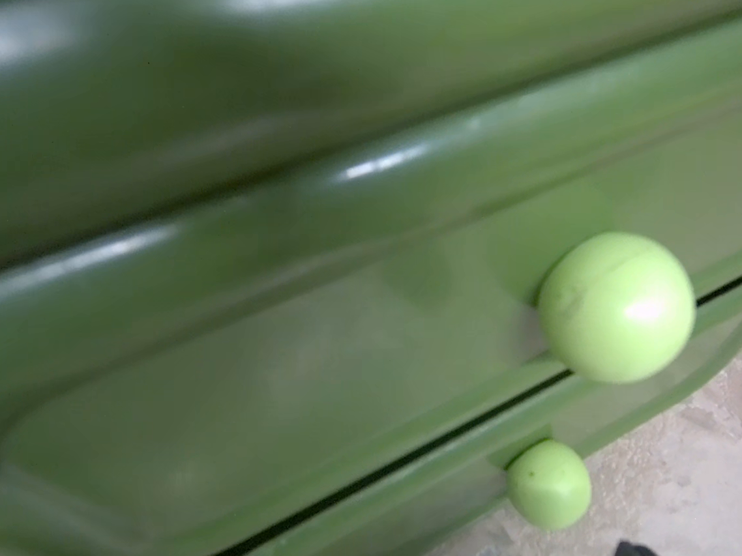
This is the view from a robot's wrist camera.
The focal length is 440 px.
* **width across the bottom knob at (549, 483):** 2.3cm
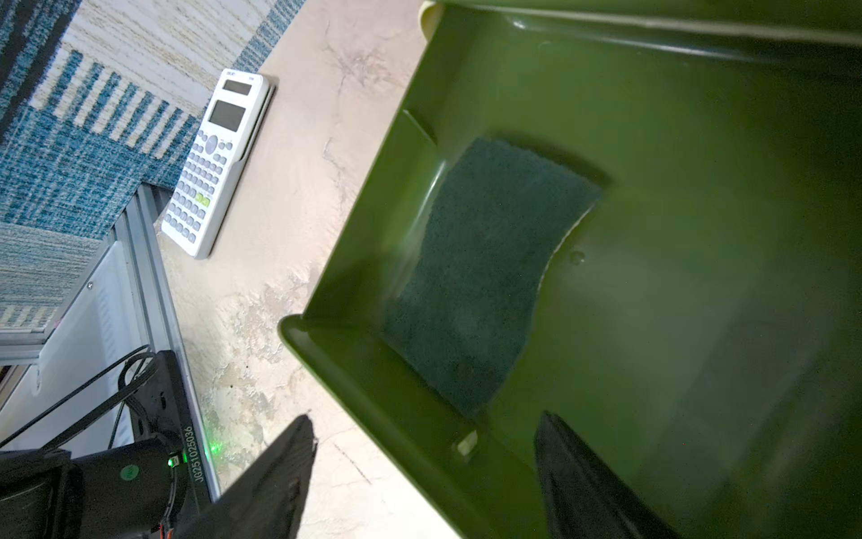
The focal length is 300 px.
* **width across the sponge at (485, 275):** 6.8cm
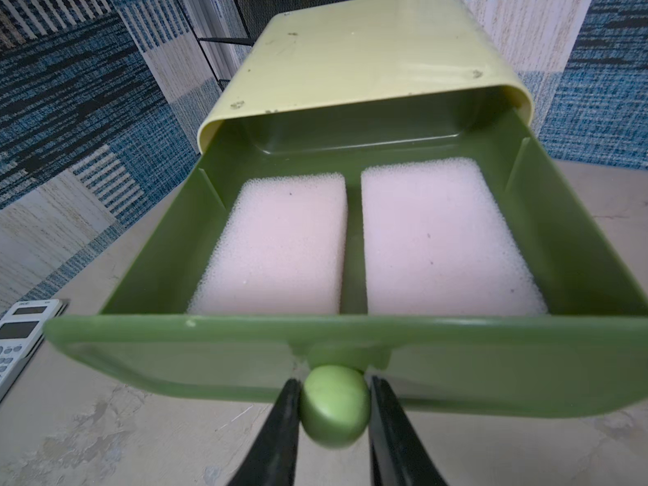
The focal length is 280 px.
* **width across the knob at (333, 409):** 2.1cm
